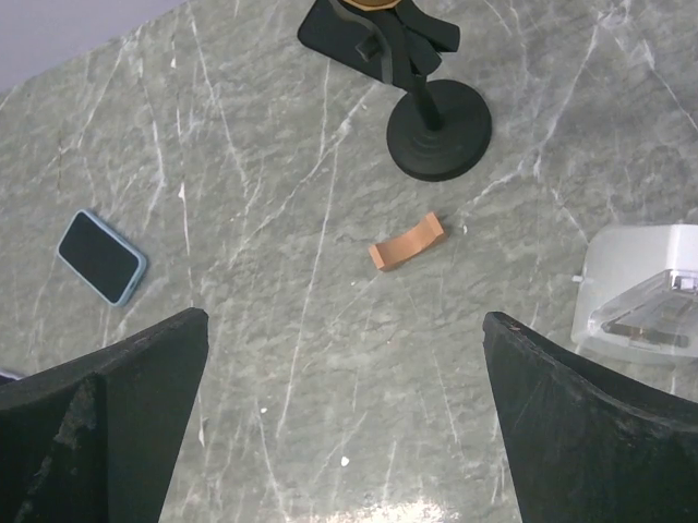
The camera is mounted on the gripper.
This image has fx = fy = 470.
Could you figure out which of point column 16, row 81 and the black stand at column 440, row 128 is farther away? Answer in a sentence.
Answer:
Out of point column 16, row 81 and the black stand at column 440, row 128, the one further from the camera is point column 16, row 81.
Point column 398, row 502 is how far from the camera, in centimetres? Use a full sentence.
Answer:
The distance between the camera and point column 398, row 502 comes out to 45.6 cm.
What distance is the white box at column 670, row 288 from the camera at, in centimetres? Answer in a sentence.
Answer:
The white box at column 670, row 288 lies at roughly 23.8 cm from the camera.
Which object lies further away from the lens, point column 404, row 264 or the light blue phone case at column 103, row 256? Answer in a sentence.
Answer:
Of point column 404, row 264 and the light blue phone case at column 103, row 256, the one with the larger depth is the light blue phone case at column 103, row 256.
